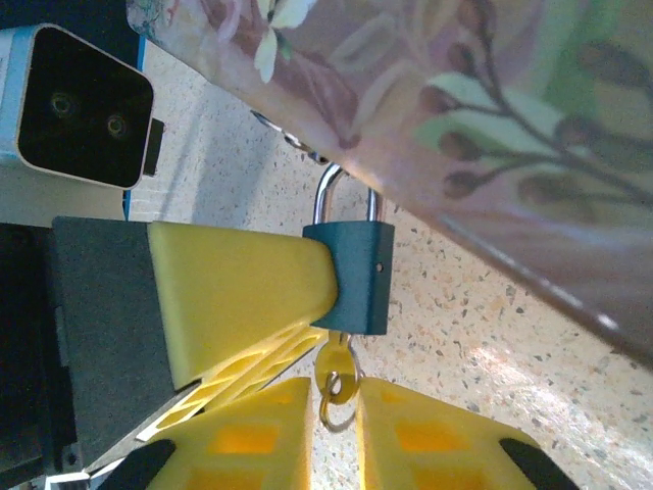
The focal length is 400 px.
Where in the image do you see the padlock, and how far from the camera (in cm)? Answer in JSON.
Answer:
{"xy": [359, 275], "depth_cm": 8.7}

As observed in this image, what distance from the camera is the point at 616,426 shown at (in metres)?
0.101

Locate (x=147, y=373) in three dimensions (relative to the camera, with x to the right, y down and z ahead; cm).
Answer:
(-3.5, 2.4, 7.7)

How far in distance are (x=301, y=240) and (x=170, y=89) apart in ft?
1.225

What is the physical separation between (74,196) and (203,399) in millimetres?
89

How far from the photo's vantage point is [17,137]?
11.4cm

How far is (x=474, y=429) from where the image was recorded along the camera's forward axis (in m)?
0.066

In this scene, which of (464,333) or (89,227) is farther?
(464,333)

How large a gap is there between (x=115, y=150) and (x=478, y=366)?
0.146 metres

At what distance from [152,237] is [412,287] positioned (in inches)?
4.01

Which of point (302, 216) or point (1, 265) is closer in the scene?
point (1, 265)

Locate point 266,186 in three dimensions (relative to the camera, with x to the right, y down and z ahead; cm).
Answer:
(-3.7, -3.8, 24.2)

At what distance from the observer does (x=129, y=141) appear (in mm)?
145

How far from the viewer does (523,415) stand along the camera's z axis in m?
0.119

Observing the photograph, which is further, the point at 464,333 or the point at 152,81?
the point at 152,81

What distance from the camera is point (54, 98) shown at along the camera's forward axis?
0.397ft

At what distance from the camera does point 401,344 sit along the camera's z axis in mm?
158

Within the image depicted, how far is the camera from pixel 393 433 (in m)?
0.066

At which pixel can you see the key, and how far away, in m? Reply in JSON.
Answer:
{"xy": [336, 379], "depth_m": 0.092}
